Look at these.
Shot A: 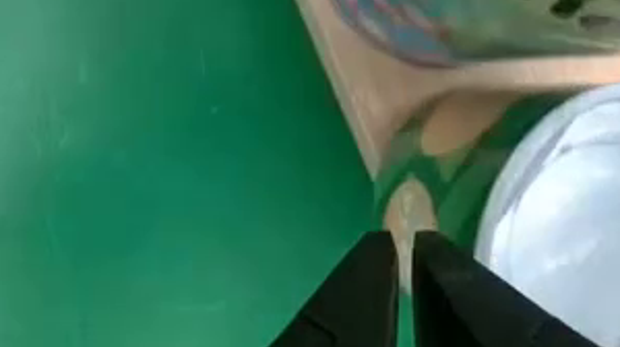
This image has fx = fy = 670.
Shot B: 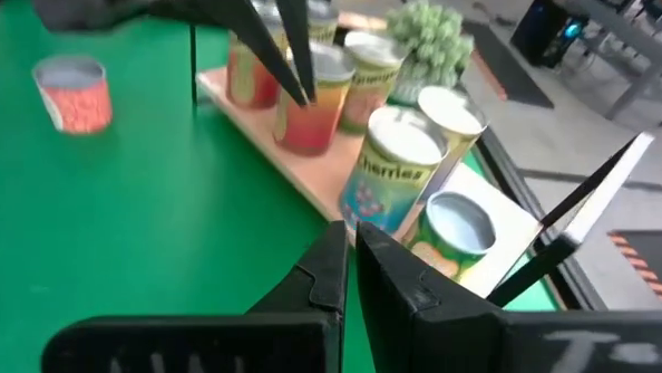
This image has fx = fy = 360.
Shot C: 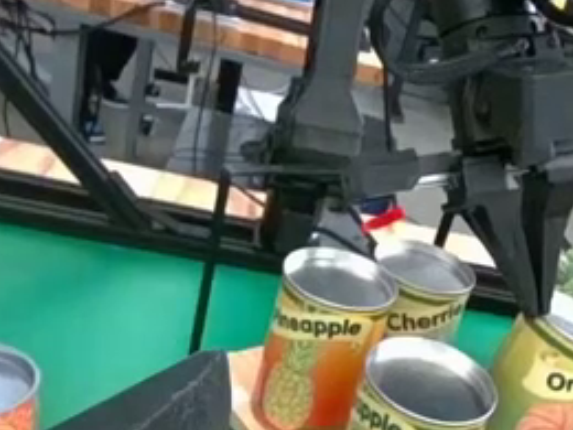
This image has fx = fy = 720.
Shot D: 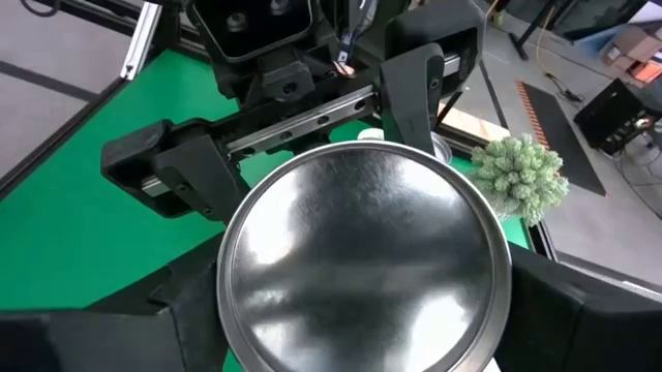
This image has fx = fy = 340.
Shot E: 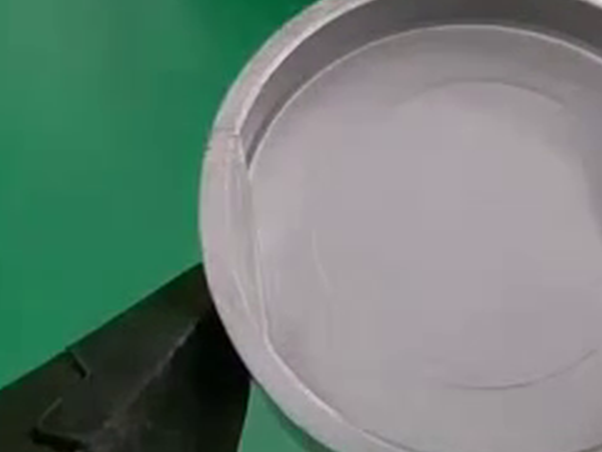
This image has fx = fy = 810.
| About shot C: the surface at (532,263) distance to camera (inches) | 15 |
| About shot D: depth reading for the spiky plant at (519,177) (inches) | 19 |
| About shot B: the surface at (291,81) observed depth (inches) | 8 |
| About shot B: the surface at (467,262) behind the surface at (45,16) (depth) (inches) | 5 |
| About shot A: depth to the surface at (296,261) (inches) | 8 |
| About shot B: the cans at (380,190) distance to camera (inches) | 12 |
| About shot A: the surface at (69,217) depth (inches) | 8 |
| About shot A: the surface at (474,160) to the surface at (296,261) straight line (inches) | 4 |
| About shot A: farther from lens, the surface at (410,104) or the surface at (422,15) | surface at (410,104) |
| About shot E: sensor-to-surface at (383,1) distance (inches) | 4 |
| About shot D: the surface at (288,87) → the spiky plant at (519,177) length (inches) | 18 |
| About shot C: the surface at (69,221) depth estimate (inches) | 26 |
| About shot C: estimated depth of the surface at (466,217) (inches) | 15 |
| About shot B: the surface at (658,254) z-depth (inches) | 71 |
